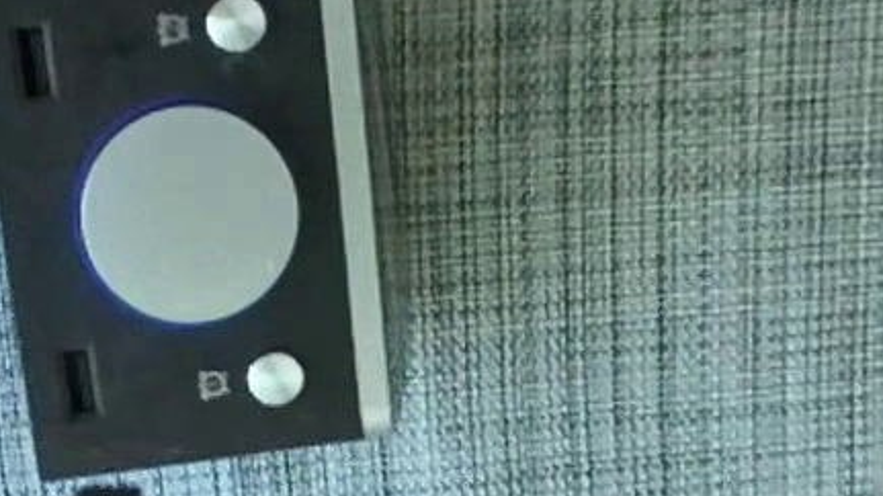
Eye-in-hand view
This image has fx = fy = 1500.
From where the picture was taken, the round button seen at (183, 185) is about 26.2 cm away.
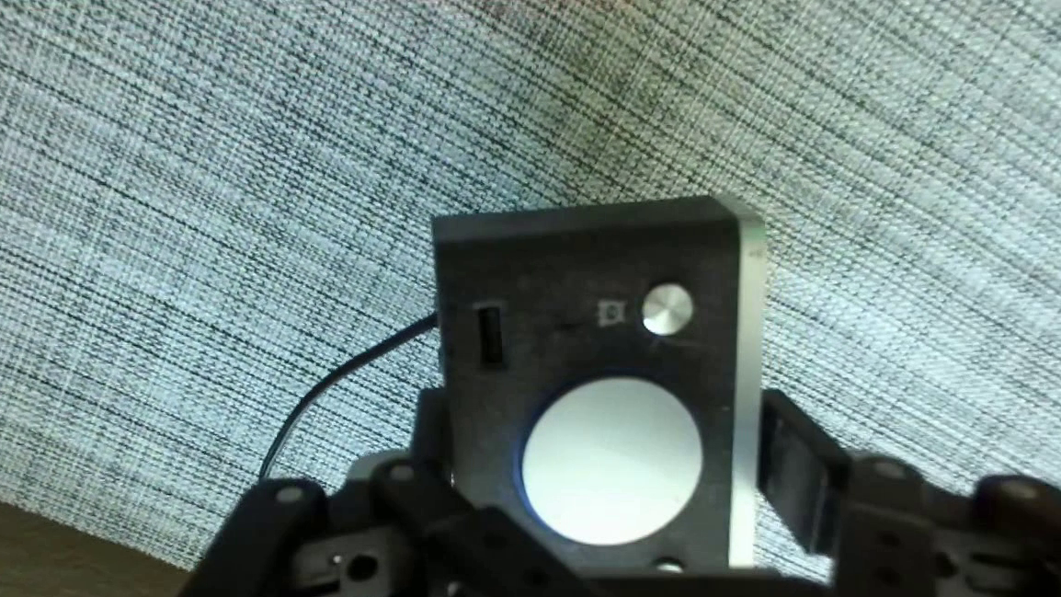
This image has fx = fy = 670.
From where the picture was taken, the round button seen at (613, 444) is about 14.1 cm away.
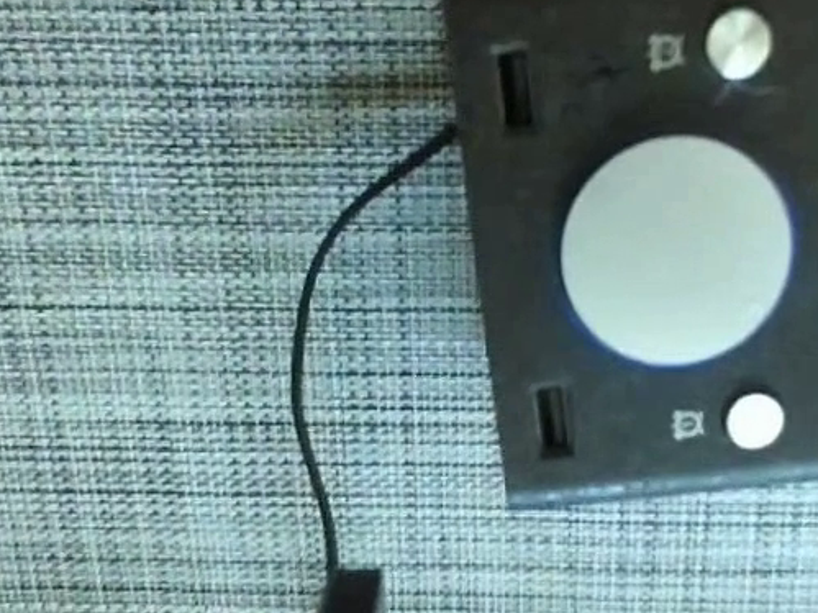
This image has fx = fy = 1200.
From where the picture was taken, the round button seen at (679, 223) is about 19.6 cm away.
